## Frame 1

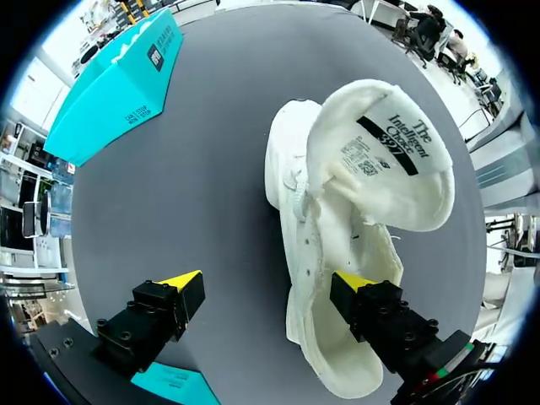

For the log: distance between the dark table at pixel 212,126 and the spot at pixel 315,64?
roughly 22.5 cm

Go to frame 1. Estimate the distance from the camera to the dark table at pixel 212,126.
roughly 22.7 cm

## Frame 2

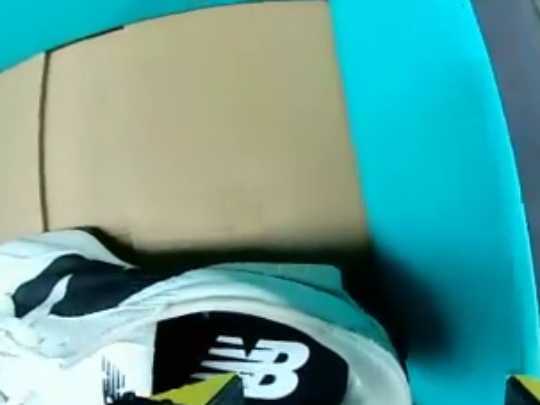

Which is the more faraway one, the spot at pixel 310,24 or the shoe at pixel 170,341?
the spot at pixel 310,24

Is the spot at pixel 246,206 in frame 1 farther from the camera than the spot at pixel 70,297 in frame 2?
yes

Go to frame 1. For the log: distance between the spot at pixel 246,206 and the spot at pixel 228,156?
roughly 6.8 cm

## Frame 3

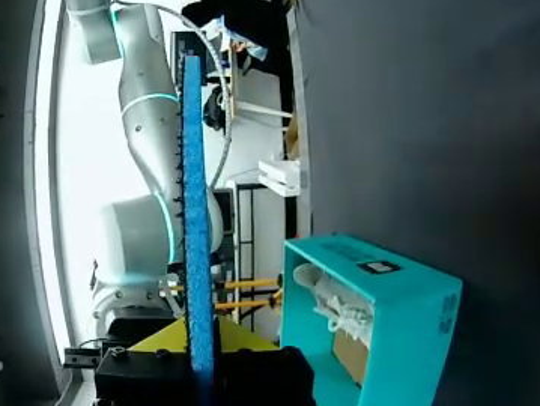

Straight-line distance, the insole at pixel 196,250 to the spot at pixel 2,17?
roughly 389.2 cm

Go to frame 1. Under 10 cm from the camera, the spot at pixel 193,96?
no

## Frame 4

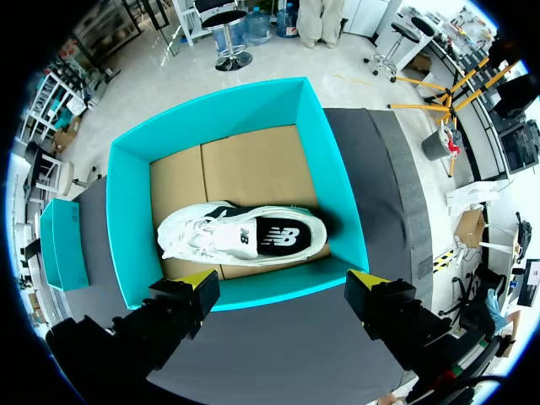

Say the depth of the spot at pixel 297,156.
roughly 34.4 cm

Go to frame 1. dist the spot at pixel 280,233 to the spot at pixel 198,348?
roughly 20.1 cm

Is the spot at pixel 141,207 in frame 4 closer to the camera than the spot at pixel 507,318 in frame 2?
no

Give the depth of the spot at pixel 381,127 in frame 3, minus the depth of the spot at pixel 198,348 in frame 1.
35.3 cm

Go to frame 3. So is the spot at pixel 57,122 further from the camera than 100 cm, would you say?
yes

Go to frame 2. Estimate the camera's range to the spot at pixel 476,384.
roughly 11.5 cm

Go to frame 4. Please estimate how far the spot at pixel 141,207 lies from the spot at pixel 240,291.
roughly 26.5 cm

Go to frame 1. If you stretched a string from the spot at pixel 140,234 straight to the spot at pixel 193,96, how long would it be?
roughly 23.6 cm

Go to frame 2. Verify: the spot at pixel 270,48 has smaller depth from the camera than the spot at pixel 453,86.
no

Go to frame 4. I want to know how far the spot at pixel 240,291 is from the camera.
roughly 22.7 cm

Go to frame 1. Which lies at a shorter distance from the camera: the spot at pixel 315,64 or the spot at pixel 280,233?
the spot at pixel 280,233

